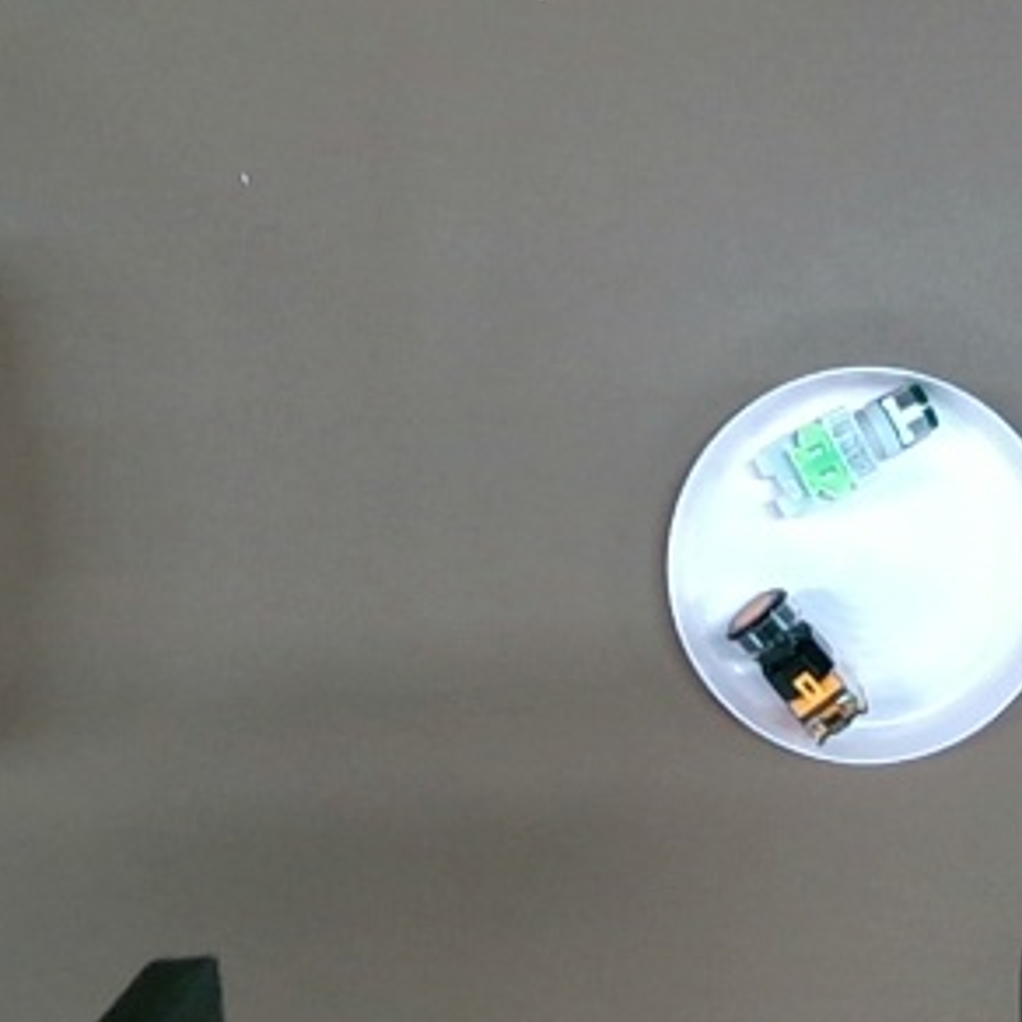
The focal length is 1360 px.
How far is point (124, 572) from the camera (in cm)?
65.6
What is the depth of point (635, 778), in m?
0.656
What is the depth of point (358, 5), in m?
0.648
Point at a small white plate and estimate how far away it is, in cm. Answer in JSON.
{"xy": [932, 575], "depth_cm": 64.8}
